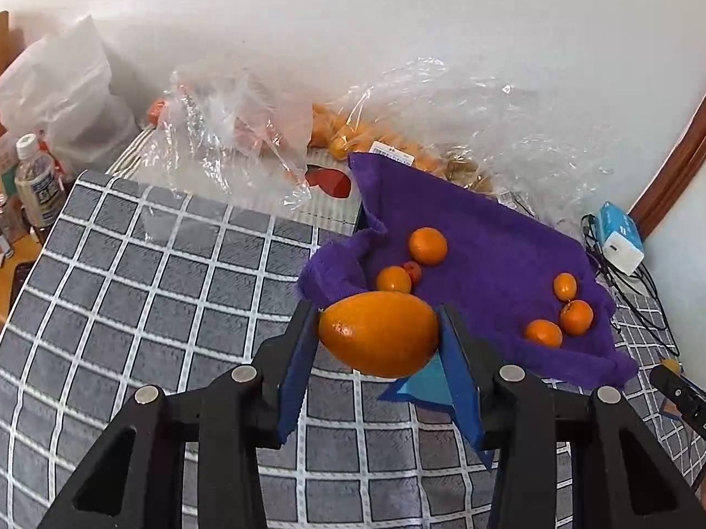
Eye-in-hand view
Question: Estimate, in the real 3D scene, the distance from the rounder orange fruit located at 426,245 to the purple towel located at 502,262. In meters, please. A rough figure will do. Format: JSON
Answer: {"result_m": 0.13}

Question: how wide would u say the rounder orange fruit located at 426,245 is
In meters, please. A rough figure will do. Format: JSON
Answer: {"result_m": 0.04}

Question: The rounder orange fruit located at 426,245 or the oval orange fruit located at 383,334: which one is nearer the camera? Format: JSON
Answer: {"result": "oval orange fruit"}

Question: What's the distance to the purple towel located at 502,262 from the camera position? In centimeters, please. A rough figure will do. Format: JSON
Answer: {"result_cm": 39}

